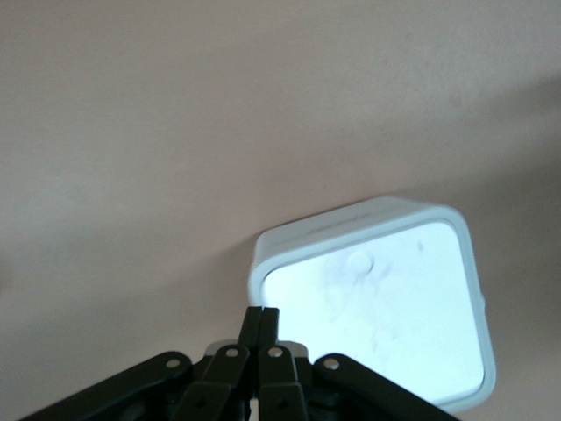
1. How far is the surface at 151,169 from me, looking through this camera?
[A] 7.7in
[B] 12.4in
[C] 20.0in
[B]
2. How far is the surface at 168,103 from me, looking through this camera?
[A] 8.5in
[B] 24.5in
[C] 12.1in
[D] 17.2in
[C]
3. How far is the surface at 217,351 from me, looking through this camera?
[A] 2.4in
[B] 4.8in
[B]
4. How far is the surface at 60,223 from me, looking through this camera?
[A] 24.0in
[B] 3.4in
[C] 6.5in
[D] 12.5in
[D]
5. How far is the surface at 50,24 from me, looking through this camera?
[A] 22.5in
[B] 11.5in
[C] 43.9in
[B]
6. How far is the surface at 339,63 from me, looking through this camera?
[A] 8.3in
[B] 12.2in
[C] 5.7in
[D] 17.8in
[B]
